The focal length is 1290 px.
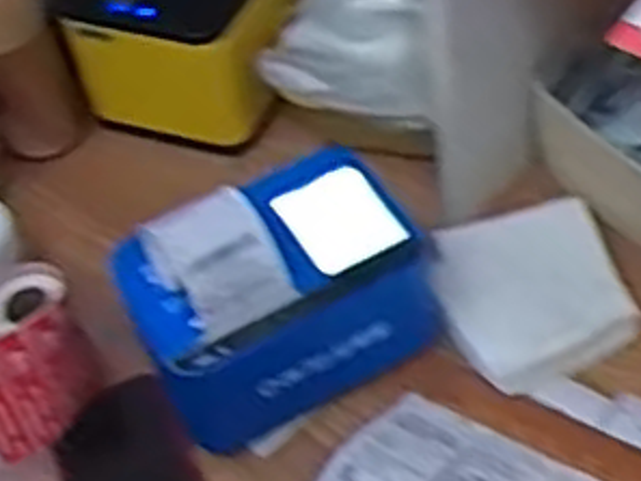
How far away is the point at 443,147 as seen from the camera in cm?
95.9

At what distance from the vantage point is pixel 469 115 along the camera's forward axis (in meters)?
0.94

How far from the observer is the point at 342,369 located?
854 mm

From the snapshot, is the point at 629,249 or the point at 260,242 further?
the point at 629,249

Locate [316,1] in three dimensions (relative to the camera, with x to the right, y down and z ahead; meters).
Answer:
(-0.004, -0.209, 1.126)

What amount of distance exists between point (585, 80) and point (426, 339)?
0.22 m

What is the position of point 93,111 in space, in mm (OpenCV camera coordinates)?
(-209, -120, 1217)

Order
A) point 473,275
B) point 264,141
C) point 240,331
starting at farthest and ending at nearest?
point 264,141 > point 473,275 > point 240,331

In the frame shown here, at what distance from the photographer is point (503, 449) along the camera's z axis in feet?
2.67

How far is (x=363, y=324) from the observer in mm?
844

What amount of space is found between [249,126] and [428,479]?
18.68 inches

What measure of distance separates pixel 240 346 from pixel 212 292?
3.8cm

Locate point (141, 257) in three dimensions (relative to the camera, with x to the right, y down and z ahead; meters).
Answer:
(-0.120, 0.011, 0.880)

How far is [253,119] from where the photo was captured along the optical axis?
116.0 cm

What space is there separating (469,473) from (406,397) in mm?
79

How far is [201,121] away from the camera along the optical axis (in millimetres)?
1181

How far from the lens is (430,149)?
0.97m

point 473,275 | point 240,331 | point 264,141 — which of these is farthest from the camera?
point 264,141

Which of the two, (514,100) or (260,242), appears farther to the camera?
(514,100)

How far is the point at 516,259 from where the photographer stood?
35.62 inches

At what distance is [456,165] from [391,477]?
278mm

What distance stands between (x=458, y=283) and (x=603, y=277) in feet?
0.33

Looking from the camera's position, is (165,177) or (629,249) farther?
(165,177)
